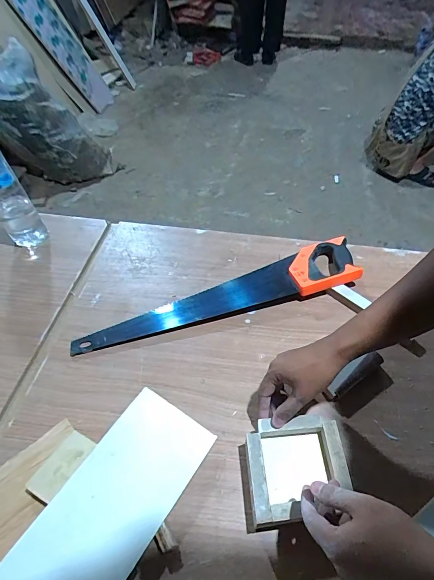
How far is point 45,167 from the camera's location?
7.996 feet

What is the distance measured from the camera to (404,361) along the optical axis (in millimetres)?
512

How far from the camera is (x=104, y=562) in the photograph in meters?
0.354

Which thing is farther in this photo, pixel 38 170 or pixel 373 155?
pixel 38 170

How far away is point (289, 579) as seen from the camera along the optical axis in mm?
336

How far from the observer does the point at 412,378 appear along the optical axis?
0.491 meters

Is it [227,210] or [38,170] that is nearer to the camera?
[227,210]

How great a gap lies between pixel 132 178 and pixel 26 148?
0.584 m

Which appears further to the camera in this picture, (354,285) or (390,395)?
(354,285)

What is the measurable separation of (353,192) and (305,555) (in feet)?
7.174

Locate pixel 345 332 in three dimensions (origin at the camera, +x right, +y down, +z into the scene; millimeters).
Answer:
(158, 55, 397)

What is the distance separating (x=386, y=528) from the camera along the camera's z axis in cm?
24.4

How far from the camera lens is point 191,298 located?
0.636m

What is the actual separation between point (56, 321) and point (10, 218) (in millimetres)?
259

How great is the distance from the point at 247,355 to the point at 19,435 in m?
0.342

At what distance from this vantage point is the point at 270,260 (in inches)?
27.20

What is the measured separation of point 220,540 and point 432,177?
8.009 feet

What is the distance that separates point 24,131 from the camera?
87.69 inches

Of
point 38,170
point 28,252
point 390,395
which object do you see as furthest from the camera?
point 38,170

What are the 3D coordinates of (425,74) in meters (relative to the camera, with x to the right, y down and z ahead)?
(1.129, -1.120, 1.901)

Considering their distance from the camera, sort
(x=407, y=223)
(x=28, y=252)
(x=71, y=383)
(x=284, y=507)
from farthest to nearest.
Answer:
1. (x=407, y=223)
2. (x=28, y=252)
3. (x=71, y=383)
4. (x=284, y=507)

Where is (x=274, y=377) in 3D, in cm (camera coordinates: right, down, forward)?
(7.7, 11.6, 42.3)

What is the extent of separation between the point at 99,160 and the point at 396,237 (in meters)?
1.929
